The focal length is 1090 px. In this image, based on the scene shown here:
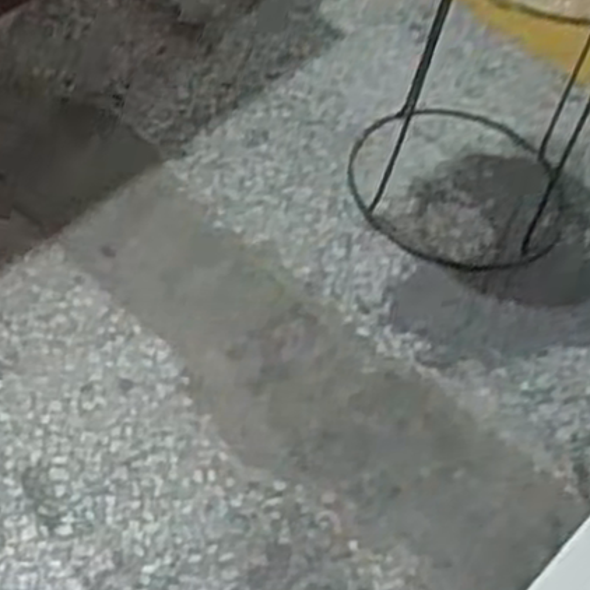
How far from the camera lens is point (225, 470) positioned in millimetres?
1353

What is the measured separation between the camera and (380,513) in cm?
134.4

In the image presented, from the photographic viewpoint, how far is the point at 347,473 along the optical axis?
1.376 meters

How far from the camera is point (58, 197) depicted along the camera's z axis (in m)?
1.694

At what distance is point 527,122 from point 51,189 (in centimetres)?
77.7

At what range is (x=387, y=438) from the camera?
4.635 feet

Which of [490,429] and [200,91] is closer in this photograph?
[490,429]

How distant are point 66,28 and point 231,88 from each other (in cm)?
31.8

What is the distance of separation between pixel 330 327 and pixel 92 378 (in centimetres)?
33.6

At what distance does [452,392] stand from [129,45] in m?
0.829

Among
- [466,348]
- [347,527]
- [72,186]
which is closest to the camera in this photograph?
[347,527]

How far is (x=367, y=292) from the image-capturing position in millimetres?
1552

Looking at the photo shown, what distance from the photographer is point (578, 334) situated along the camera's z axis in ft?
5.138

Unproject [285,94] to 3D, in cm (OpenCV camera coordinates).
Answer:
(-1.5, -32.0, 176.4)

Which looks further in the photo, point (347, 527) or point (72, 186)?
point (72, 186)

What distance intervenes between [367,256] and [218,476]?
42.2 centimetres

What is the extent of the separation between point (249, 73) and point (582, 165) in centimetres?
54.8

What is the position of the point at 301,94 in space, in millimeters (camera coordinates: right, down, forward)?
(9, -319, 1758)

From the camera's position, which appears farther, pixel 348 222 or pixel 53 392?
pixel 348 222

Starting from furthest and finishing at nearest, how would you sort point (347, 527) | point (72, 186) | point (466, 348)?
point (72, 186)
point (466, 348)
point (347, 527)

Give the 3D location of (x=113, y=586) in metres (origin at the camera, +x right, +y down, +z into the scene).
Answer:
(-0.209, 0.337, 1.234)

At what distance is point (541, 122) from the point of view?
5.952 feet

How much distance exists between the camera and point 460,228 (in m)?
1.656
